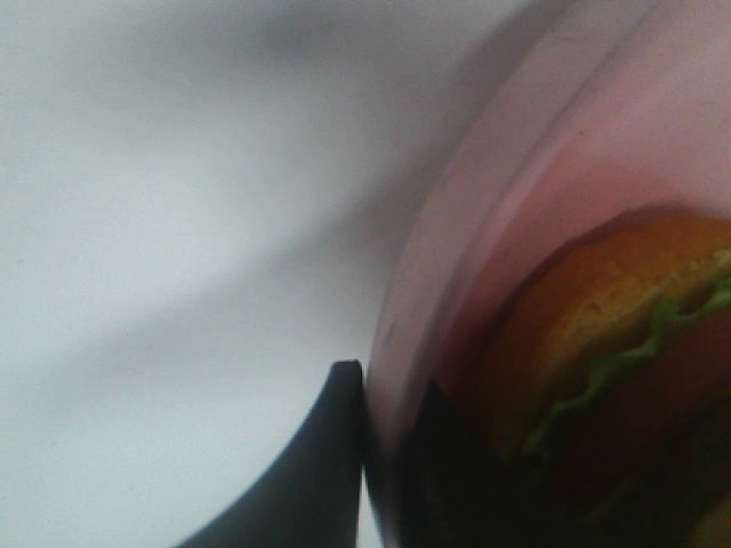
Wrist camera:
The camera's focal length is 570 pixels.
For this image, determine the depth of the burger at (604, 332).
0.107 meters
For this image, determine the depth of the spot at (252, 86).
0.130 meters
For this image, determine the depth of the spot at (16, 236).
0.132 meters
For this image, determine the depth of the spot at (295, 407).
0.178 meters
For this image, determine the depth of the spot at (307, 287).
0.159 meters
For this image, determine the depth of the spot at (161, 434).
0.169 meters
